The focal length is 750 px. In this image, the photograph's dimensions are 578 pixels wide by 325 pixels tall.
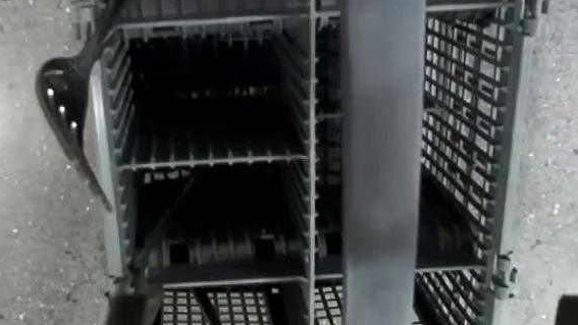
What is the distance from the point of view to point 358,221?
16.6cm

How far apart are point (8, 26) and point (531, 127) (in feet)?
0.887

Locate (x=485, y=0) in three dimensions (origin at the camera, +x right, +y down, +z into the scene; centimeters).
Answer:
(6.6, -5.4, 27.0)

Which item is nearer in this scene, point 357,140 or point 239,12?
point 357,140

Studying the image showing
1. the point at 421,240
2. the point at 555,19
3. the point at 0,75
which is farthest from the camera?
the point at 555,19

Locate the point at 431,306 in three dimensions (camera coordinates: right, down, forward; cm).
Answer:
(6.7, 6.8, 35.8)

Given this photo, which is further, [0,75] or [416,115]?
[0,75]

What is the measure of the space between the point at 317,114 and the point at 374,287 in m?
0.112

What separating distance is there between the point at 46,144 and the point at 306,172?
0.167 metres

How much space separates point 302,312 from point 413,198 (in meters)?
0.148

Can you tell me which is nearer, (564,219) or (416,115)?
(416,115)

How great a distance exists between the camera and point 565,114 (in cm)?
41.2

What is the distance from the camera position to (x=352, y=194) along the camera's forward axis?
16.4 centimetres

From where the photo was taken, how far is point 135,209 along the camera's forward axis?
0.308 meters

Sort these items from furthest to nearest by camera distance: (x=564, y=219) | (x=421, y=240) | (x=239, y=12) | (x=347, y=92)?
(x=564, y=219), (x=421, y=240), (x=239, y=12), (x=347, y=92)

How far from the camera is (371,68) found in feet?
0.518

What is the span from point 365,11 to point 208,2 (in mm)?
128

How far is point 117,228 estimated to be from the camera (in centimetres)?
26.6

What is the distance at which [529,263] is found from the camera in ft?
1.437

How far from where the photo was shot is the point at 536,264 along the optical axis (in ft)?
1.440

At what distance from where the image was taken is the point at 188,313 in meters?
0.363

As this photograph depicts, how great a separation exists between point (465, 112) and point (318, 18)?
0.080 meters

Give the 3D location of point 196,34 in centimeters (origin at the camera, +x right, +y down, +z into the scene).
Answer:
(-4.5, -6.2, 36.6)
